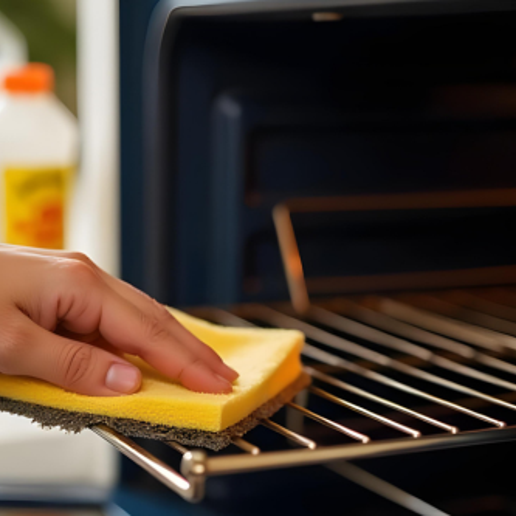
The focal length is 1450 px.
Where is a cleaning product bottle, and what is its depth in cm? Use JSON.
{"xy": [22, 161], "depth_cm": 101.0}
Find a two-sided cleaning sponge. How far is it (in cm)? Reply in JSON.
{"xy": [163, 392], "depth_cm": 62.1}
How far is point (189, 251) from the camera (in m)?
0.848
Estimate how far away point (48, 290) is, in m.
0.629
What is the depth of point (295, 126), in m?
0.846
